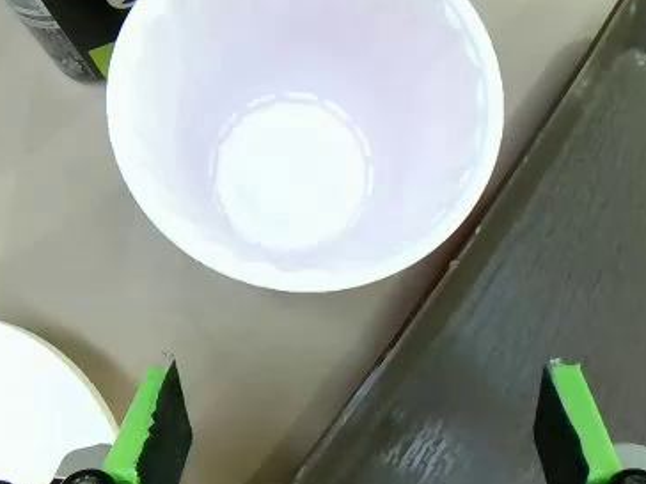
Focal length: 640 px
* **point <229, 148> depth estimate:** 24.3 cm
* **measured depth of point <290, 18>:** 19.0 cm
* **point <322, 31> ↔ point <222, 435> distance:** 15.4 cm
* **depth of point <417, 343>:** 24.5 cm
